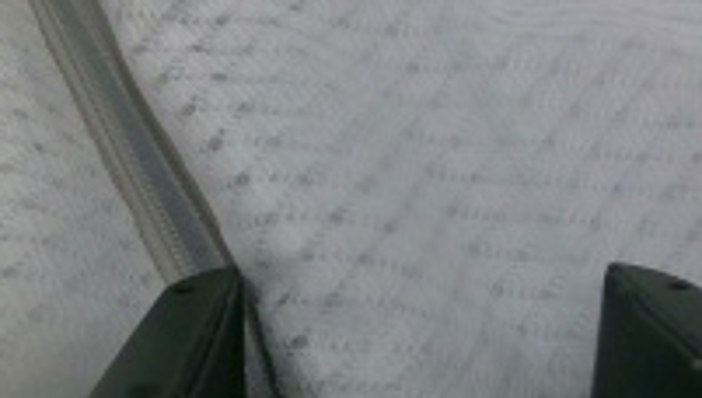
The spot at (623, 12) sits 140 millimetres from the camera.
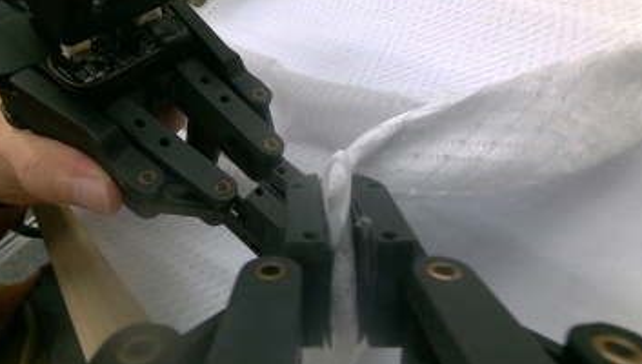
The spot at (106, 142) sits 118 millimetres from the camera.
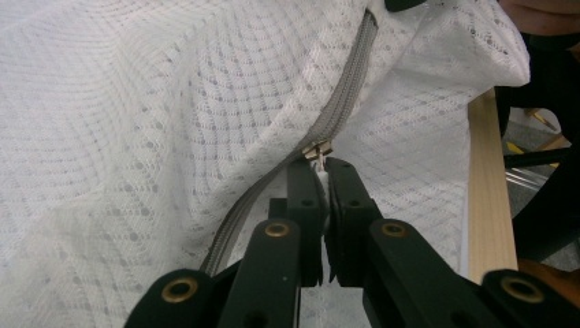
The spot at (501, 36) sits 115 millimetres from the camera.
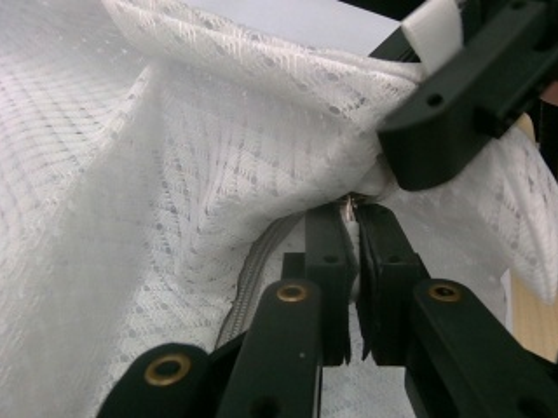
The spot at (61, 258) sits 117 millimetres from the camera.
